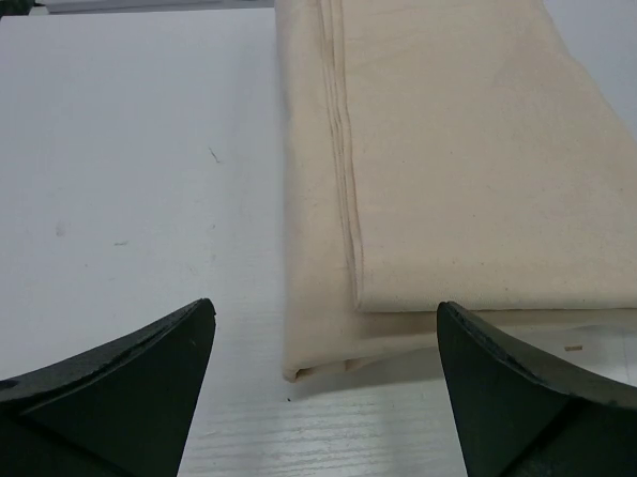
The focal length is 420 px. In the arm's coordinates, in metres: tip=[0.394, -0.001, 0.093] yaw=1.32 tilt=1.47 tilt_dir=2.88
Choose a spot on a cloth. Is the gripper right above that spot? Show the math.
Cloth: pixel (465, 168)
Spot straight below the gripper: (326, 348)
Gap right in the picture ~ 0.066 m
Gap up in the picture ~ 0.086 m
Picture right, in the arm's axes = (cos(yaw), sin(yaw)) = (cos(1.32), sin(1.32)) = (0.248, 0.969)
Picture up, in the arm's axes = (-sin(yaw), cos(yaw)) = (-0.969, 0.248)
Move = gap right * picture right + gap up * picture up = 0.066 * (0.248, 0.969) + 0.086 * (-0.969, 0.248) = (-0.067, 0.085) m
Target = tip + move = (0.394, -0.001) + (-0.067, 0.085) = (0.327, 0.084) m
Distance to move = sqrt((-0.067)**2 + 0.085**2) = 0.108 m
Lined up (within 0.02 m)? 0.108 >= 0.02, so no
